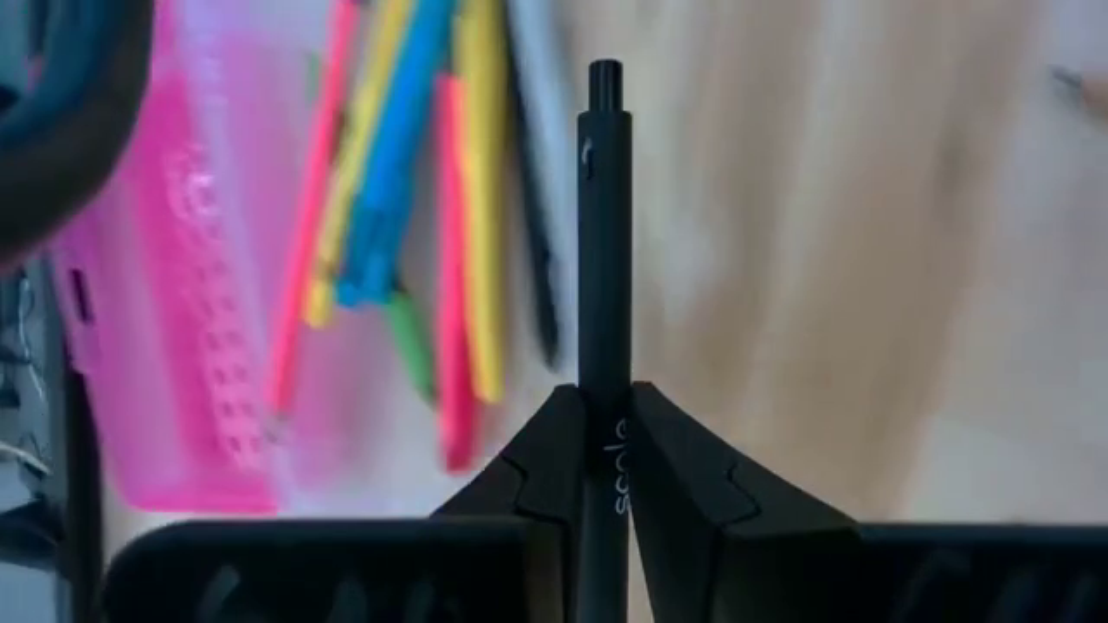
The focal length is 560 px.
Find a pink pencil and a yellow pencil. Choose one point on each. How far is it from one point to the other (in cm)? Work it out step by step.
Pink pencil: at (452, 353), depth ~ 18.6 cm
Yellow pencil: at (383, 45), depth ~ 17.9 cm
Offset in the image plane ~ 10.1 cm
Depth offset = 18.6 - 17.9 = 0.7 cm
Total distance = sqrt(offset in the image plane**2 + depth offset**2) = sqrt(10.1**2 + 0.7**2) = 10.1 cm
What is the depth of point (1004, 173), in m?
0.128
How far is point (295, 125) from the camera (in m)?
0.211
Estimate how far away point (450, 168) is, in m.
0.180
